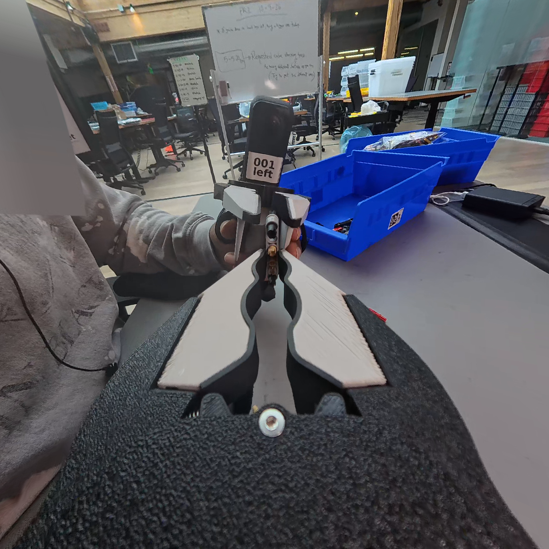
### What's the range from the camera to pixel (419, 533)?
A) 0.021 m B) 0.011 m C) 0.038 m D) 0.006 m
C

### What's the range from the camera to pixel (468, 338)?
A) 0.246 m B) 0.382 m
A

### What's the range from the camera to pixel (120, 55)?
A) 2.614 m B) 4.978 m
B

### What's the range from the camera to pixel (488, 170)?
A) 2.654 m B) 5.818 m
A

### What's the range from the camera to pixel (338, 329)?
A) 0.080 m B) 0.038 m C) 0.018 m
A

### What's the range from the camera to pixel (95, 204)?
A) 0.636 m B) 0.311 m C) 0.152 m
B

